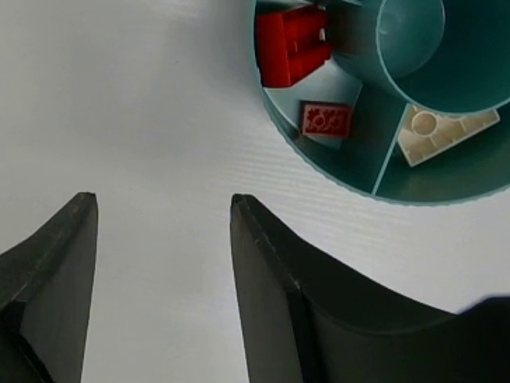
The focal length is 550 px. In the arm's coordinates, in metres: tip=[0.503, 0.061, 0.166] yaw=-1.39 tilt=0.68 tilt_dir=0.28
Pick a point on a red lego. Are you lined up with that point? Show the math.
Red lego: pixel (292, 48)
Spot straight below the gripper: (190, 108)
Offset right in the picture ≈ 0.048 m
Offset up in the picture ≈ 0.038 m
Picture right, in the arm's axes = (cos(yaw), sin(yaw)) = (cos(-1.39), sin(-1.39)) = (0.180, -0.984)
Picture up, in the arm's axes = (-sin(yaw), cos(yaw)) = (0.984, 0.180)
Move = offset right × picture right + offset up × picture up = 0.048 × (0.180, -0.984) + 0.038 × (0.984, 0.180) = (0.046, -0.040) m
Target = tip + move = (0.503, 0.061) + (0.046, -0.040) = (0.549, 0.021) m
Distance to move = √(0.046² + (-0.040)²) = 0.061 m
Lined up (within 0.02 m)? 0.061 ≥ 0.02, so no
